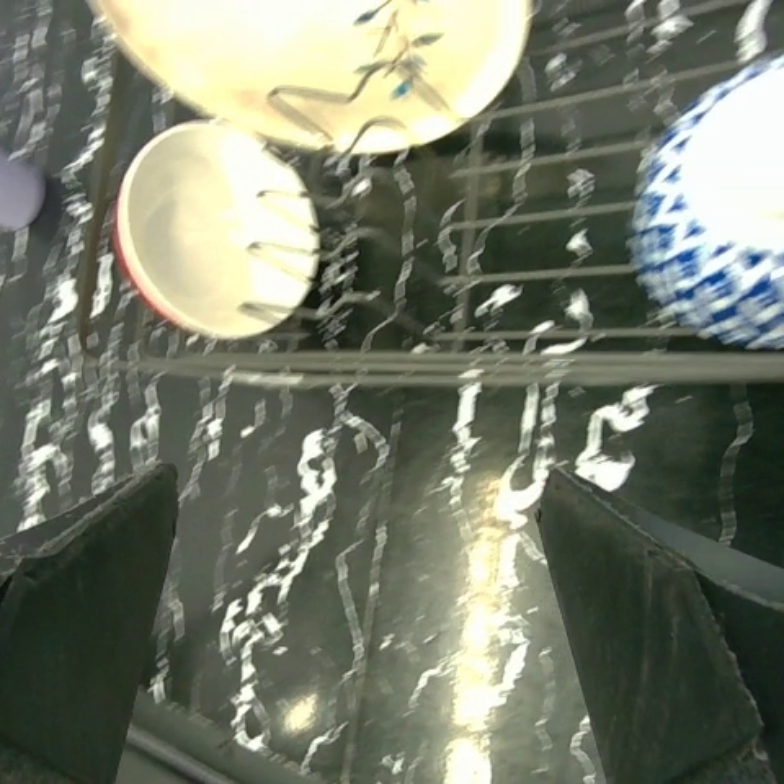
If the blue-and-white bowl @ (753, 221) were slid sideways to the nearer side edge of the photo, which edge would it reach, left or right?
Right.

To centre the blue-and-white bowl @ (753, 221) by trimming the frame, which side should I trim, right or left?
Left.

